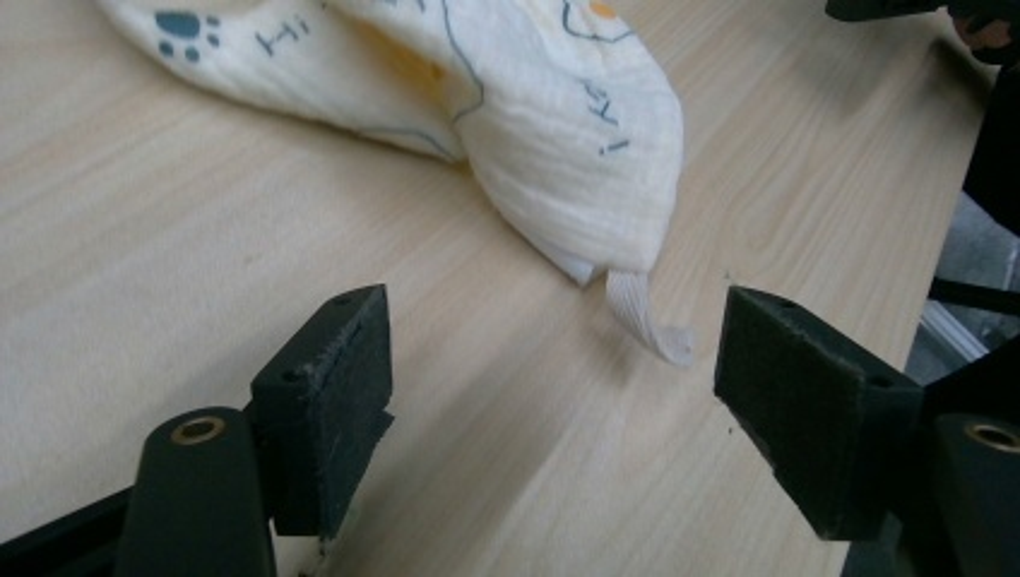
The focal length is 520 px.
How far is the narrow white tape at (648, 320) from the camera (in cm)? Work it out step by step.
Physical span ≈ 3.4 cm
Edge pixels: (610, 269), (684, 367)
Span in pixels = √((684 − 610)² + (367 − 269)²) = 123 px
Distance = focal length × physical span ÷ span in pixels = 520 × 3.4 ÷ 123 = 14.4 cm
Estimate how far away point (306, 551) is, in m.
0.105
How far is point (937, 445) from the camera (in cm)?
6.1
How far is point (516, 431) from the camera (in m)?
0.129
